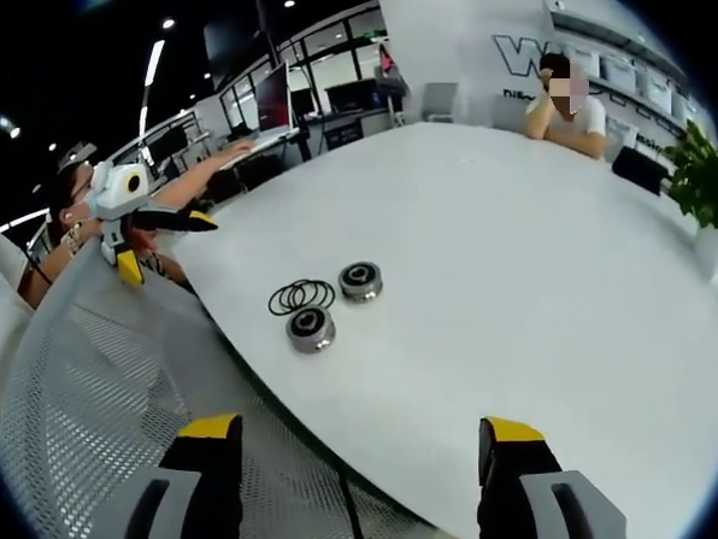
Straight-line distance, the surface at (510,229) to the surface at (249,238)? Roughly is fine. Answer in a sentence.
I get 401 mm.
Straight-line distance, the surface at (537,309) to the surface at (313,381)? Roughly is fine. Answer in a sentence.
I get 212 mm.
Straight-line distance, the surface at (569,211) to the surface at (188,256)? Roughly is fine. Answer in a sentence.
I get 701 mm.
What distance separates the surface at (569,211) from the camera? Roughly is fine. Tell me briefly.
About 319 mm.
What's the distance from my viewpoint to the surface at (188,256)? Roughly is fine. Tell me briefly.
421 mm or so.
